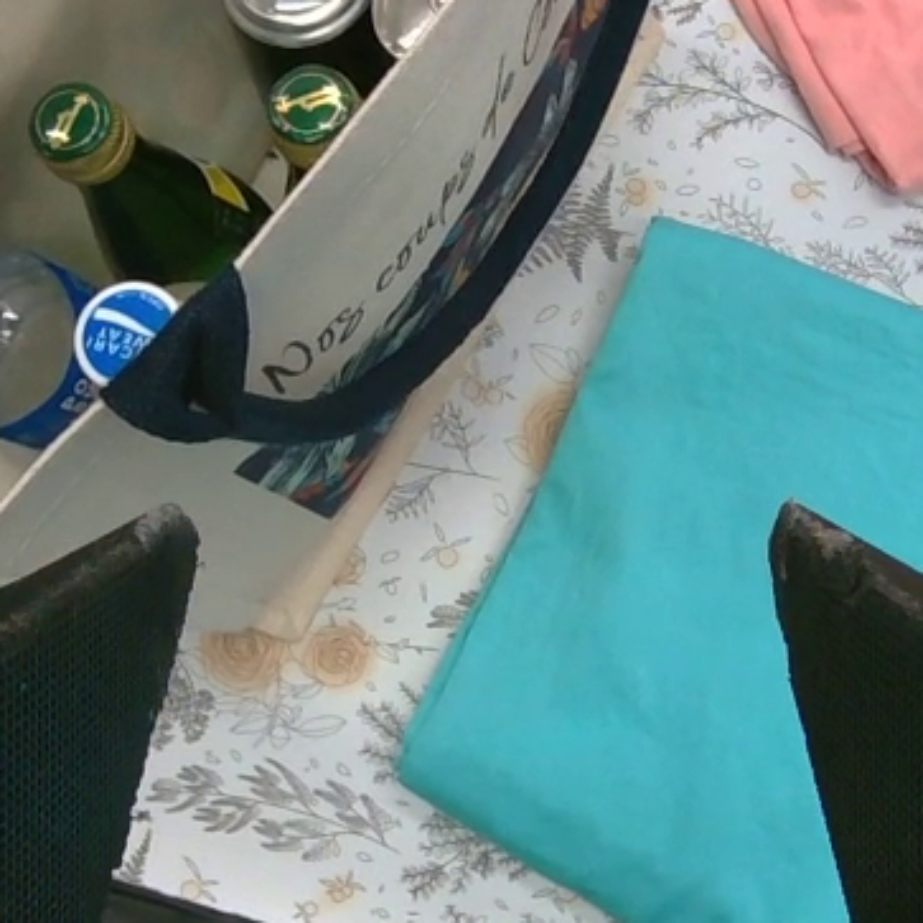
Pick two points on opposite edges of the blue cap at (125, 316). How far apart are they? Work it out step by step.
Real span ≈ 2.8 cm
Edges: (79, 363), (156, 285)
Span in the image = √((156 − 79)² + (363 − 285)²) = 110 px
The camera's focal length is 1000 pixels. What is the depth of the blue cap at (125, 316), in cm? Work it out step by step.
Distance = focal length × real span / span in the image = 1000 × 2.8 / 110 = 25.5 cm
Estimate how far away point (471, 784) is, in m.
0.399
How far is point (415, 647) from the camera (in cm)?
44.0
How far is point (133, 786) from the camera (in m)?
0.125
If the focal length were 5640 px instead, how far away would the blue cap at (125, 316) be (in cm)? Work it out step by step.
Distance = focal length × real span / span in the image = 5640 × 2.8 / 110 = 143.6 cm
